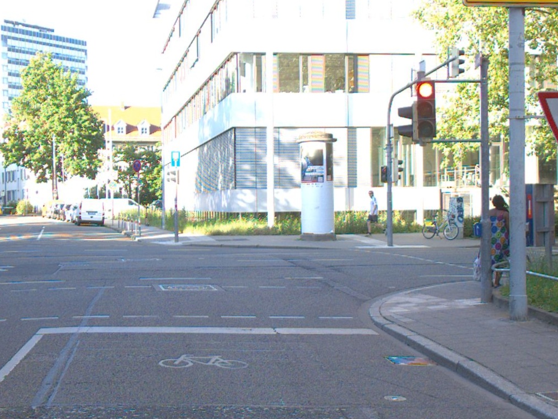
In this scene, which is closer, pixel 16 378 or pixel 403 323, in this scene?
pixel 16 378

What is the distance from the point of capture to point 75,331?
430 inches

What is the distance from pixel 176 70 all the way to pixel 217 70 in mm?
26414

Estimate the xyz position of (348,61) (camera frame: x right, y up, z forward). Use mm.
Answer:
(3689, 7581, 48488)

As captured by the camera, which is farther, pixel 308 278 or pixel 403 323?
pixel 308 278

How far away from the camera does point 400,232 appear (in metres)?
40.1

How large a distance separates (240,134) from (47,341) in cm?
3737

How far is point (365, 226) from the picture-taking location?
41152 mm

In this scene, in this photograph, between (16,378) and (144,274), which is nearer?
(16,378)

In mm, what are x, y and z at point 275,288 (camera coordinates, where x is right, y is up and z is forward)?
(-76, -1390, 16585)

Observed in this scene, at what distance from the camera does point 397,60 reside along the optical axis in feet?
160

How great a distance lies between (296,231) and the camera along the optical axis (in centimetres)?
4022

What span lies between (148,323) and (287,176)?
36.3m

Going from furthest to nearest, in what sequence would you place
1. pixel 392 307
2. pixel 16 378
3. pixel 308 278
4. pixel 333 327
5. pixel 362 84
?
1. pixel 362 84
2. pixel 308 278
3. pixel 392 307
4. pixel 333 327
5. pixel 16 378

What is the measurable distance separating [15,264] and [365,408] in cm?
1783

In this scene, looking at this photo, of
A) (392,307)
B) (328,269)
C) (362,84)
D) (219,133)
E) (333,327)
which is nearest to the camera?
(333,327)

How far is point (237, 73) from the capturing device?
1854 inches

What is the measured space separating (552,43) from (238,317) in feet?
97.9

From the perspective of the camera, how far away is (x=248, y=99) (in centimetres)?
4708

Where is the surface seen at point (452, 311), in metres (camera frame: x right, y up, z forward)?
(2.42, -1.36, 12.77)

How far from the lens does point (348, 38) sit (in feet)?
158

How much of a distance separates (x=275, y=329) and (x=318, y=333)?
0.59 m

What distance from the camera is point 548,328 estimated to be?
10.7 meters
